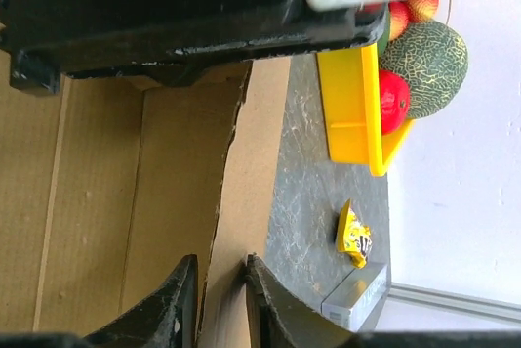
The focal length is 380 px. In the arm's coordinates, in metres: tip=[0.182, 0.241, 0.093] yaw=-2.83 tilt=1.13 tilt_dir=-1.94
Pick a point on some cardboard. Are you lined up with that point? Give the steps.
Cardboard: at (60, 204)
Going straight down, the gripper lands at: (220, 266)
Offset right in the picture ≈ -0.019 m
Offset up in the picture ≈ 0.023 m
Picture right, in the arm's axes = (cos(yaw), sin(yaw)) = (cos(-2.83), sin(-2.83)) = (-0.952, -0.307)
Picture up, in the arm's axes = (-sin(yaw), cos(yaw)) = (0.307, -0.952)
Move = offset right · picture right + offset up · picture up = -0.019 · (-0.952, -0.307) + 0.023 · (0.307, -0.952) = (0.025, -0.016) m
Target = tip + move = (0.182, 0.241) + (0.025, -0.016) = (0.207, 0.225) m
Distance to move = √(0.025² + (-0.016)²) = 0.030 m
Lined up (within 0.02 m)? 0.030 ≥ 0.02, so no
